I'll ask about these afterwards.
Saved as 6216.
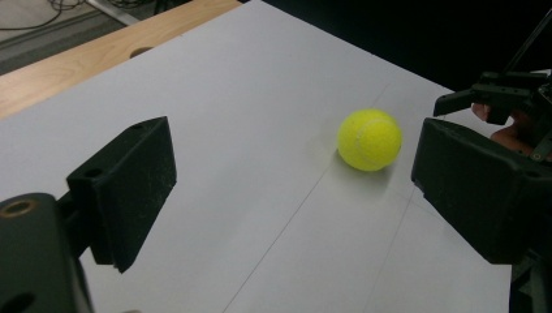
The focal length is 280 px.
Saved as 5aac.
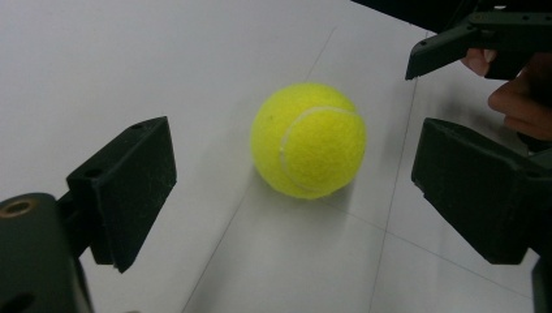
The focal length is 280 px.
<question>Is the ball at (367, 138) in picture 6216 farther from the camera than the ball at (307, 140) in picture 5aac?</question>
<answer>Yep</answer>
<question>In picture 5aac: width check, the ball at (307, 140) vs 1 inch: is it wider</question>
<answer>Yep</answer>
